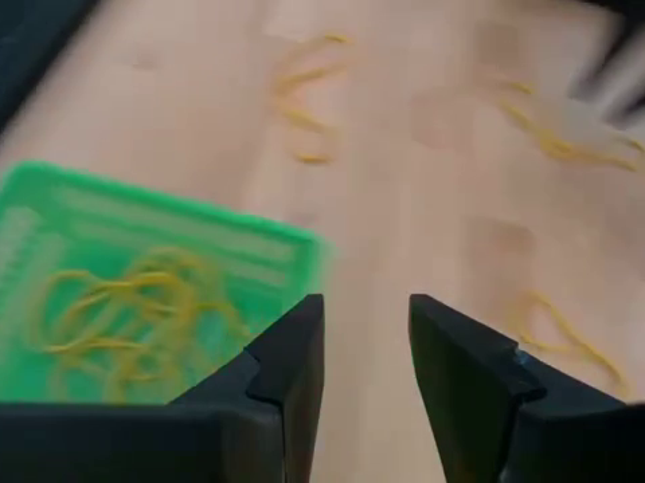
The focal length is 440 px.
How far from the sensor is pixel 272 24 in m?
0.350

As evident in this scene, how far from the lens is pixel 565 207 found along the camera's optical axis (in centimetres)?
29.7

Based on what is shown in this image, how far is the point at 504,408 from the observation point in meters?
0.061

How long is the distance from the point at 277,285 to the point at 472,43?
27.9 centimetres

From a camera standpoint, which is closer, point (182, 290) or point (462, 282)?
point (182, 290)

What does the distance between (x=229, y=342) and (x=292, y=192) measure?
102 mm

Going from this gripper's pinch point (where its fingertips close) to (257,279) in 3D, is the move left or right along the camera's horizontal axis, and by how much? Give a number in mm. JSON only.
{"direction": "left", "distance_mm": 46}

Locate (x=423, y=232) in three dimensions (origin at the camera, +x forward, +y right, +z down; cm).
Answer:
(27.5, 6.4, -0.5)

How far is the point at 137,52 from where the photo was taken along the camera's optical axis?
319 mm

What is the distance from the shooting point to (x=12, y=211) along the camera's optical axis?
200 mm

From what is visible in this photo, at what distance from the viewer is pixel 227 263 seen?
0.752 ft

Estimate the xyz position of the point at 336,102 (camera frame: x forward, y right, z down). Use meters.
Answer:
(0.318, 0.010, -0.101)

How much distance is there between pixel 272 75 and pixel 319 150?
0.076 m

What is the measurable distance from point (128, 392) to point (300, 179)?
0.515 feet

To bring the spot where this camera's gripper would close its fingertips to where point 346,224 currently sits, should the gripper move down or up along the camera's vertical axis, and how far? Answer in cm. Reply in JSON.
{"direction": "up", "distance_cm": 3.1}

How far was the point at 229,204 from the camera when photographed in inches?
10.58

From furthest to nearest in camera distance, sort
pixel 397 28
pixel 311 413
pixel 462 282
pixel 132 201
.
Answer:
1. pixel 397 28
2. pixel 462 282
3. pixel 132 201
4. pixel 311 413

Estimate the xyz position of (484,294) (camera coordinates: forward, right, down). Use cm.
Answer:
(25.9, 9.7, 3.2)

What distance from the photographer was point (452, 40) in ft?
1.201

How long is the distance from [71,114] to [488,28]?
1.115 ft

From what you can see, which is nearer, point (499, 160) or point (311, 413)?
point (311, 413)

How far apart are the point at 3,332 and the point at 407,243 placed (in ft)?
0.713

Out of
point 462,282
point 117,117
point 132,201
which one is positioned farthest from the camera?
point 117,117

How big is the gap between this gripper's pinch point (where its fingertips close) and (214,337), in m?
0.140

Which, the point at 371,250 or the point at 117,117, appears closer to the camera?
the point at 371,250

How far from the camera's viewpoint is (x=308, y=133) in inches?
11.88

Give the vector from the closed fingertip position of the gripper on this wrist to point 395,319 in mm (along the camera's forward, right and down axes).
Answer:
(136, 30, 24)
